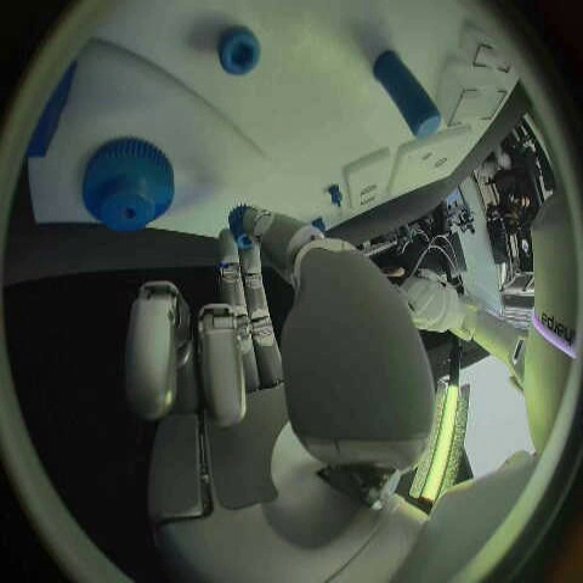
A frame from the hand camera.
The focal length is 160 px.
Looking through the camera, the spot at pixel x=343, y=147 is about 114 millimeters away.
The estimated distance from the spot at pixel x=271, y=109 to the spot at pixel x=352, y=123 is 62 millimeters.
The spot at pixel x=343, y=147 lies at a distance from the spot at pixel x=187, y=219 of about 151 millimeters.
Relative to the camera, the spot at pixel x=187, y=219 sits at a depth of 135 millimeters.
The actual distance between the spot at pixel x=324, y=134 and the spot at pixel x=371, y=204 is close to 194 millimeters.
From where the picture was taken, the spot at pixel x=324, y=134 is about 93 millimeters away.
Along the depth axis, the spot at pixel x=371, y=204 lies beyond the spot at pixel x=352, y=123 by 157 millimeters.
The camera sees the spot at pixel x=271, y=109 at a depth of 65 millimeters.
